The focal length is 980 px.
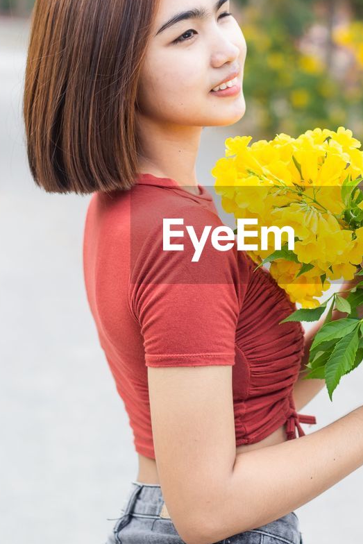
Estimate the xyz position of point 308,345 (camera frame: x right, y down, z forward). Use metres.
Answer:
(0.21, 0.12, 1.61)

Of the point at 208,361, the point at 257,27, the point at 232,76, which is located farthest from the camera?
the point at 257,27

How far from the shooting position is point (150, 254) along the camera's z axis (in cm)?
129

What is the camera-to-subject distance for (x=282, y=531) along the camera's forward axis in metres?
1.47

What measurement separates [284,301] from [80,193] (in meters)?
0.37

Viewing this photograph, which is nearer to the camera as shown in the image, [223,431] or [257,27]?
[223,431]

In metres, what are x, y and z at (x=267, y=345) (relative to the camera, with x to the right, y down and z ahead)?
(0.12, 0.10, 1.41)

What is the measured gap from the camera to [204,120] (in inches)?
57.1

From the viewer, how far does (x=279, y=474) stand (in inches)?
52.8

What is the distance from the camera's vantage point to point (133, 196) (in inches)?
55.2

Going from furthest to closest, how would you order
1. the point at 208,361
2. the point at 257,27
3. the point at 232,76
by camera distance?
1. the point at 257,27
2. the point at 232,76
3. the point at 208,361

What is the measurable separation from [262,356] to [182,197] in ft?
0.83

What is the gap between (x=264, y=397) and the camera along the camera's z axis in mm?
1436

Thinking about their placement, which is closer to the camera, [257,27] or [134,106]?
[134,106]

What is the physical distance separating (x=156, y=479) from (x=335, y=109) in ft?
40.0

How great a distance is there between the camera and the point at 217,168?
139cm

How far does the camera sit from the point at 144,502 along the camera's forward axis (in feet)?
5.01

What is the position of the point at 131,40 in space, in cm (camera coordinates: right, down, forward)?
(-7, -32, 136)

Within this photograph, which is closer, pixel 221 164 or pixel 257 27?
pixel 221 164

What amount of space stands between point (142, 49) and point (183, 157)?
0.20m

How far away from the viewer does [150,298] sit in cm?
127

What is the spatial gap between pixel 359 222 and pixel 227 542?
1.62 ft

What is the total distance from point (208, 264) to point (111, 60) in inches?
13.0
